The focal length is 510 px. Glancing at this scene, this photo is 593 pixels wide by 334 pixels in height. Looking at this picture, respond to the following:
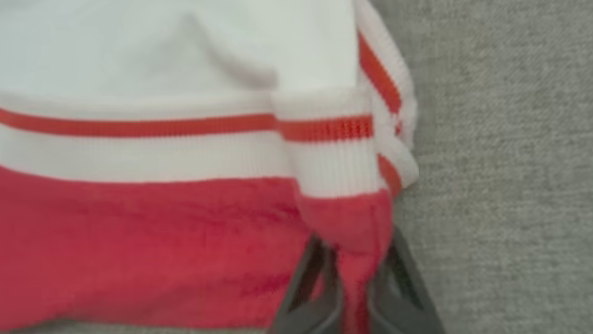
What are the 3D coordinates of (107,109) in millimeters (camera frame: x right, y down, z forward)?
(-41, -12, 112)

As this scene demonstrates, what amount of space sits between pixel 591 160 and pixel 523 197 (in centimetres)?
1.5

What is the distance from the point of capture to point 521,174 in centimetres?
9.8

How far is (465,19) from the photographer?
0.386ft

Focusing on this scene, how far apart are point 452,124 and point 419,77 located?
0.048 ft

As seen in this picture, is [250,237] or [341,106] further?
[250,237]

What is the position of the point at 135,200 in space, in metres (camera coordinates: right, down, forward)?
(-0.034, 0.007, 0.110)

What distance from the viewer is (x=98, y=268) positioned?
11.2 centimetres

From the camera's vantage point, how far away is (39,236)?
120mm

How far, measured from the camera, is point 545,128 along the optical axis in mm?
101

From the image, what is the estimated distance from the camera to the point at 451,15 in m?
0.119

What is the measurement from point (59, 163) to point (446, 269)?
3.40 inches

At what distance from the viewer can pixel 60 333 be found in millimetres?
114

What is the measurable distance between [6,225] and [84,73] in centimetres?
4.1

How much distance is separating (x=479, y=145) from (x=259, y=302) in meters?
0.056

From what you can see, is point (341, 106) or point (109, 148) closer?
point (341, 106)

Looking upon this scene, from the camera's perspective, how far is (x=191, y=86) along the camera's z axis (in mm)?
109

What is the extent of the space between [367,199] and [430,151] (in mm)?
31

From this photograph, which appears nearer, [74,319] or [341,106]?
[341,106]

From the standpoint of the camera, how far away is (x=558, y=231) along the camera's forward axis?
0.301 feet

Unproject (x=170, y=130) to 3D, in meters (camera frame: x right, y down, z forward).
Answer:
(-0.026, -0.007, 0.108)
